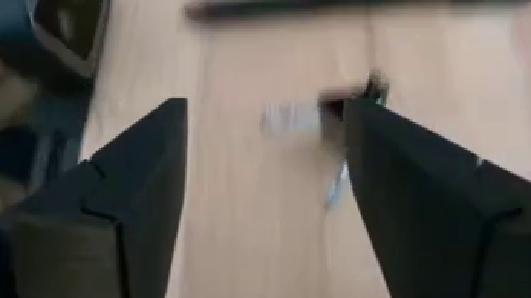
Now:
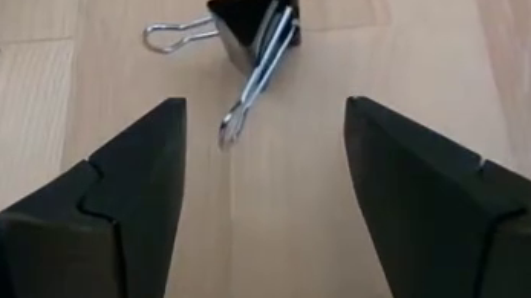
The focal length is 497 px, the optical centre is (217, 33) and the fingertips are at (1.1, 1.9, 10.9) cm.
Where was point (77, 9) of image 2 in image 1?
[195, 91]
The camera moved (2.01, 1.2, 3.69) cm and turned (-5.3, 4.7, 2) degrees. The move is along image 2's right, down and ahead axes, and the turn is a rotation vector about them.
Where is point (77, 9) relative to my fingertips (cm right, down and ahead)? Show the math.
Same point in image 1: (195, 91)
Lens distortion: small
With the camera's turn undone = (195, 91) rotated by (5.3, -4.7, -2) degrees = (155, 46)
Shift in x = 155 − 77 = 78 px
Pixels from centre = 155 − 217 = -62 px
Depth = (focal length × move right − pixels from centre × move ahead) / shift = (497 × 2.01 − (-62) × 3.69) / 78 = (998.97 − (-228.78)) / 78 = 1227.75 / 78 = 15.7 cm
Right of the camera = (x − centre x) × depth / focal length = (77 − 217) × 15.7 / 497 = -4.4 cm
Down from the camera = (y − centre y) × depth / focal length = (9 − 33) × 15.7 / 497 = -0.8 cm
From the fingertips = (right, down, depth) − fingertips = (-4.4, -0.8, 15.7) − (1.1, 1.9, 10.9) = (-5.5, -2.7, 4.8) cm
Would closing now pinch that exact spot? no
